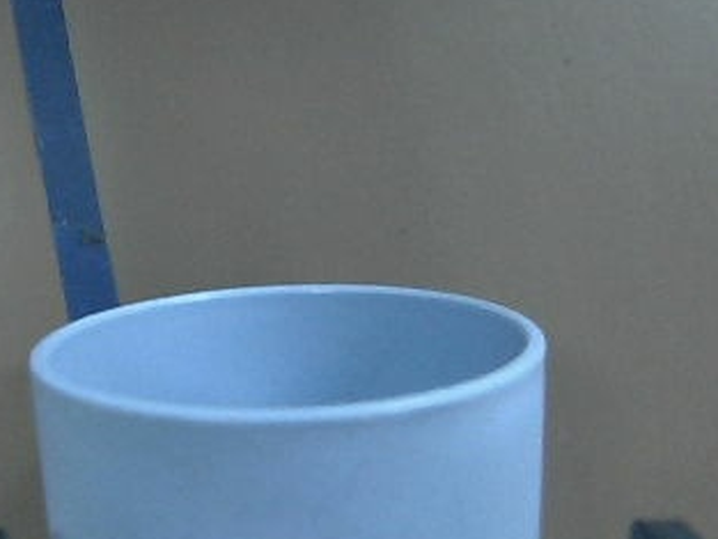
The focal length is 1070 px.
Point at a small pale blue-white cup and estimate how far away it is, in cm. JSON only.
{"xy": [292, 473], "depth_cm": 13.6}
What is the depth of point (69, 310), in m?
0.21
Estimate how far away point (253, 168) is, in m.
0.22
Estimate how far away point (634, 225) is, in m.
0.22
